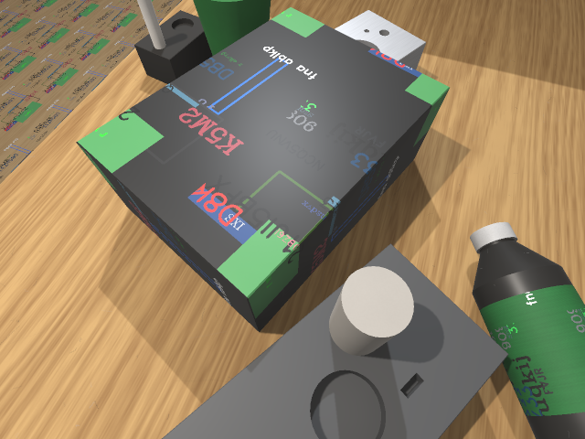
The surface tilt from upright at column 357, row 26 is 90°.
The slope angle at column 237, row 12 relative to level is 83°.
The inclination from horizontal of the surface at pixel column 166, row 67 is 89°.
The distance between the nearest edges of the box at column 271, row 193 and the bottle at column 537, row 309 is 8.0 cm.
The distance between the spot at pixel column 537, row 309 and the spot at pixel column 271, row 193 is 18.4 cm.
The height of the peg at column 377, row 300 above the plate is 5.8 cm.
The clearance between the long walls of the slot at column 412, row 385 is 0.6 cm.
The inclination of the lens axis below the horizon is 61°.
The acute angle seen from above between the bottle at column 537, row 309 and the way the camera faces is 11°.
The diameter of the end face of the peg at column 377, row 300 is 3.4 cm.
